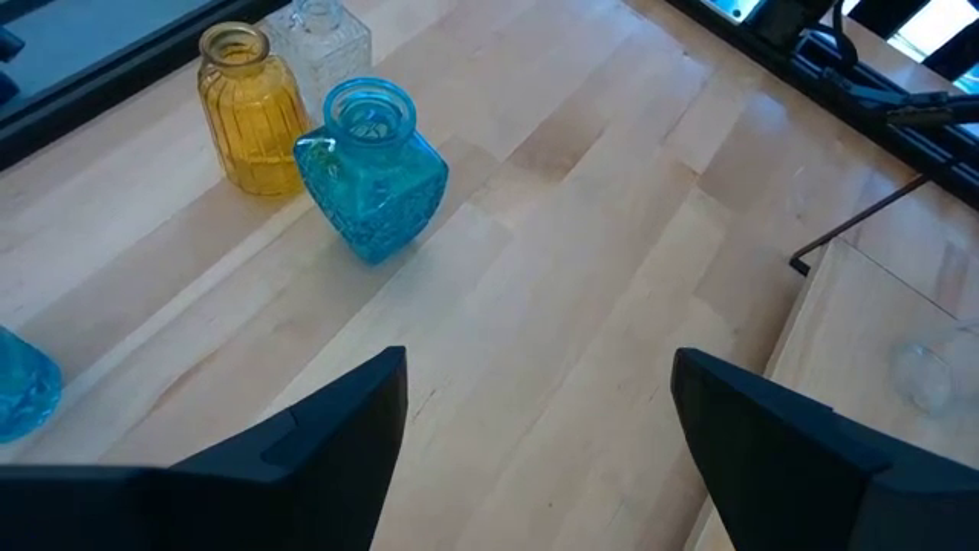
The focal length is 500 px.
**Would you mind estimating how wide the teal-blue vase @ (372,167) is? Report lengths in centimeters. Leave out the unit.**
7.2

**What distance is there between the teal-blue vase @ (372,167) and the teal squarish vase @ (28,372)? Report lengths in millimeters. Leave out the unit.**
209

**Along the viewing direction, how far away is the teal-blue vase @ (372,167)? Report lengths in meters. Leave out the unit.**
0.268

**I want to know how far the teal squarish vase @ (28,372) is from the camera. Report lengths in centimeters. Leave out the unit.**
25.7

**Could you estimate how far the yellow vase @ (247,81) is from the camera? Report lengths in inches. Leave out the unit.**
11.1

